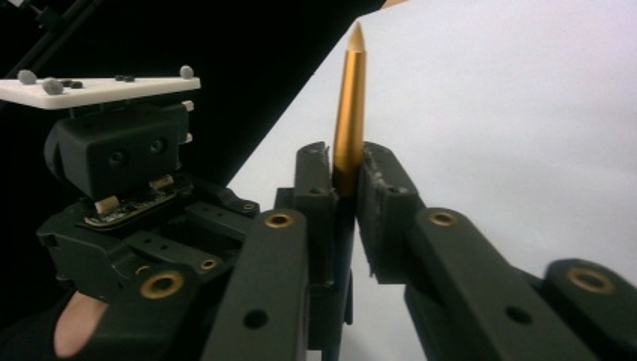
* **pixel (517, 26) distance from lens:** 27.3cm
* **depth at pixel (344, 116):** 9.4cm
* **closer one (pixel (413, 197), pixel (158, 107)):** pixel (413, 197)
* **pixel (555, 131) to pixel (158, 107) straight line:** 22.6cm
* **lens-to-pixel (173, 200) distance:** 15.4cm
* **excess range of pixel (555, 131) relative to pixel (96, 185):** 6.3cm
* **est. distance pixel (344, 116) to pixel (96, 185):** 11.0cm
